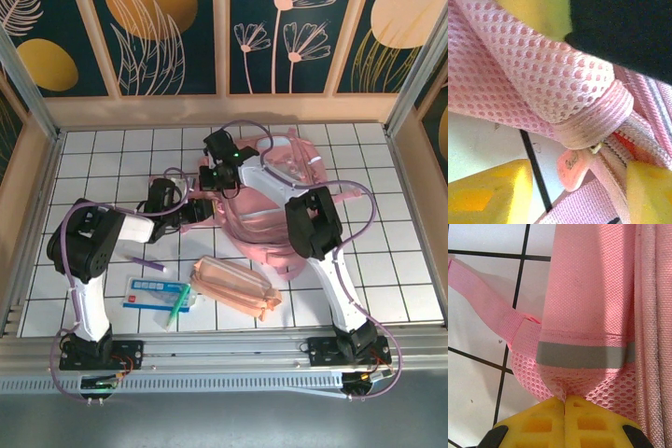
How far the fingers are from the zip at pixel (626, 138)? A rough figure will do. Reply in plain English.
About 2 cm.
